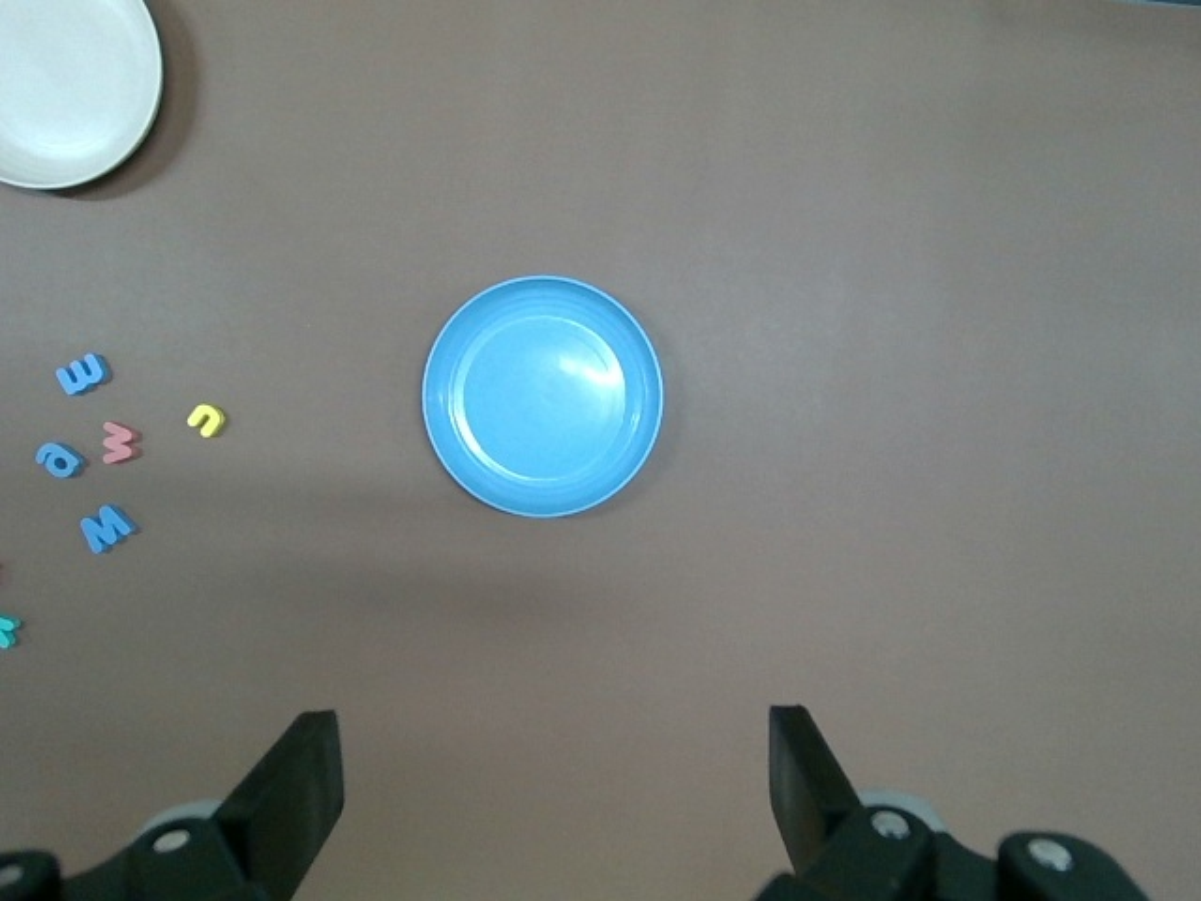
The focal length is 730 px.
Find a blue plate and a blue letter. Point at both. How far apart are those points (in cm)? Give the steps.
Blue plate: at (545, 380), depth ≈ 61.2 cm
Blue letter: at (85, 374), depth ≈ 60.8 cm
Offset across the image ≈ 38.9 cm
Depth offset = 61.2 - 60.8 = 0.4 cm
Distance = sqrt(offset across the image^2 + depth offset^2) = sqrt(38.9^2 + 0.4^2) = 38.9 cm
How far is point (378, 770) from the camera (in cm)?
63.7
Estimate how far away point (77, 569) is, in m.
0.626
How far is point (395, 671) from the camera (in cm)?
63.3
